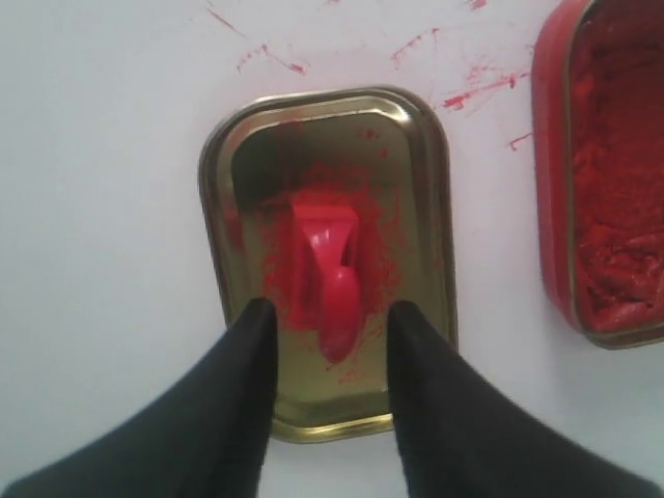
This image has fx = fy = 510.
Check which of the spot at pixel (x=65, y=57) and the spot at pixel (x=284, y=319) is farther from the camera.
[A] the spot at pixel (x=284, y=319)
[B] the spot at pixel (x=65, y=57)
[A] the spot at pixel (x=284, y=319)
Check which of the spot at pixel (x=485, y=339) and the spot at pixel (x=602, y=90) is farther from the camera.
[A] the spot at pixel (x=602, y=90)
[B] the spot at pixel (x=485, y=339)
[B] the spot at pixel (x=485, y=339)
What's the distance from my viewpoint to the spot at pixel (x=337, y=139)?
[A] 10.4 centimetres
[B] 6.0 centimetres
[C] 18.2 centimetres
[C] 18.2 centimetres
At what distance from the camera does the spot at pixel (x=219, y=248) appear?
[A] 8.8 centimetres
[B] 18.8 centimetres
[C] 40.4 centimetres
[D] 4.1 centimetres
[B] 18.8 centimetres
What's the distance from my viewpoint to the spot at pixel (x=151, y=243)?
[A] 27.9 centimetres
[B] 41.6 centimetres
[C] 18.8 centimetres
[C] 18.8 centimetres
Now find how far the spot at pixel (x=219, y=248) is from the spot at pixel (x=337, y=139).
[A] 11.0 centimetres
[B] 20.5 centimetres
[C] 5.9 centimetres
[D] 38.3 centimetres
[C] 5.9 centimetres
